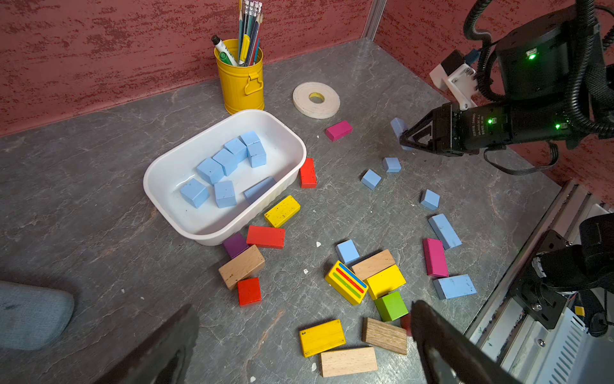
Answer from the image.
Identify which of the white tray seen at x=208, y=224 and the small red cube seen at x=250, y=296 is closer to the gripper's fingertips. the small red cube
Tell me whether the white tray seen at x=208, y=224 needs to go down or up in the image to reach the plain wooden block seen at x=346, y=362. down
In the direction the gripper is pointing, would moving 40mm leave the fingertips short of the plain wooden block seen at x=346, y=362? yes
